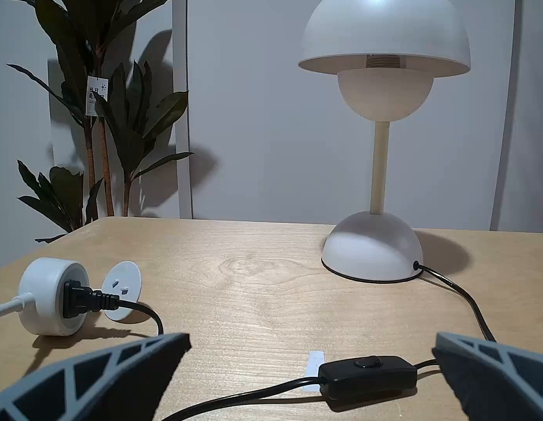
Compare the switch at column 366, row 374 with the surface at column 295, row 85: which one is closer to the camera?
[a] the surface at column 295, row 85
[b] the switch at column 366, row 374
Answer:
b
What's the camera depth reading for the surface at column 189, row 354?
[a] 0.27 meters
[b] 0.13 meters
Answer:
a
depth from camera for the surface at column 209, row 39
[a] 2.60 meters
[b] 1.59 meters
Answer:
b
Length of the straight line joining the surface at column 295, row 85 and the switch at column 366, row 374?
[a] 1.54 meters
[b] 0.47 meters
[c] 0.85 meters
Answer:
a
